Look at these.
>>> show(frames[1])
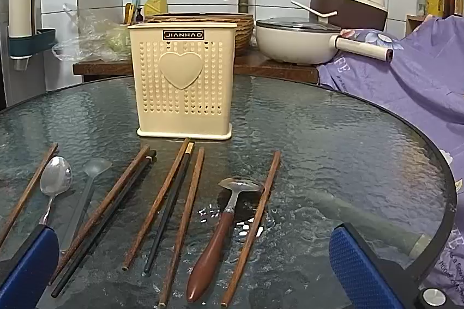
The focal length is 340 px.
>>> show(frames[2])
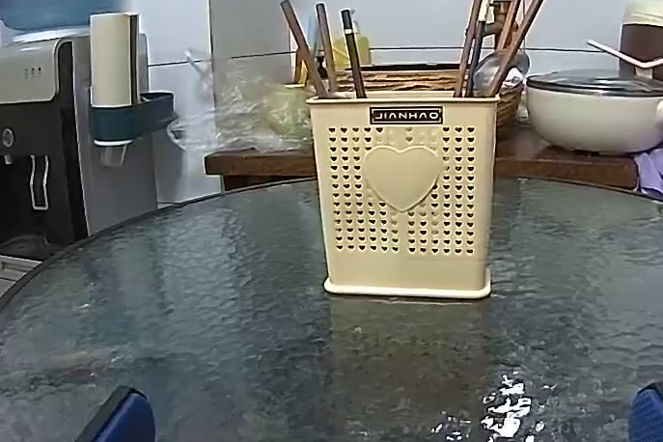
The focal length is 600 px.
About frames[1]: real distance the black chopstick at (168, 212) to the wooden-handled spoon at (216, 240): 7 cm.
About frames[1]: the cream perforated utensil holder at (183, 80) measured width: 13 cm.
